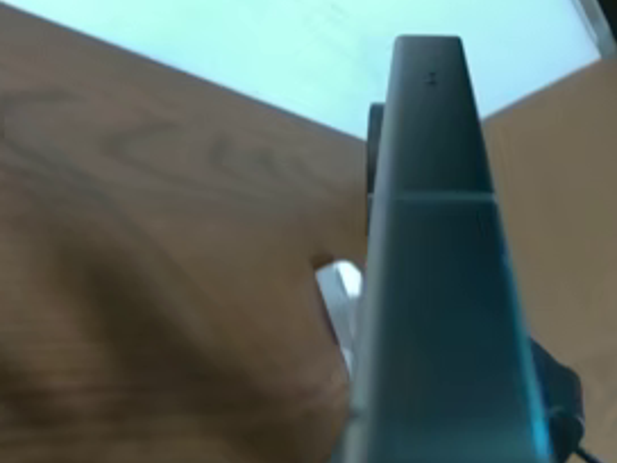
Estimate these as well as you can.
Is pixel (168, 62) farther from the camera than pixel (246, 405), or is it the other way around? pixel (168, 62)
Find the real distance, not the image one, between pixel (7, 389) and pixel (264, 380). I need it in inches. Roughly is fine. about 10 inches
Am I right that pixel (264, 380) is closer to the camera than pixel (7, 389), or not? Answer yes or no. no
